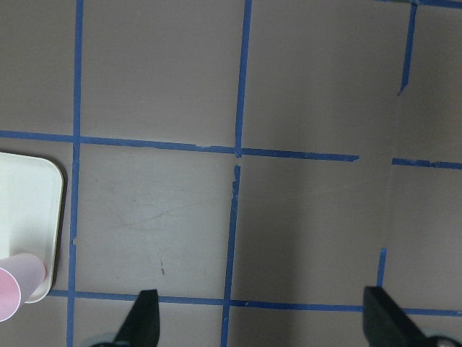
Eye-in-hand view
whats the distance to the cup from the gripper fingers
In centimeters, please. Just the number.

42.7

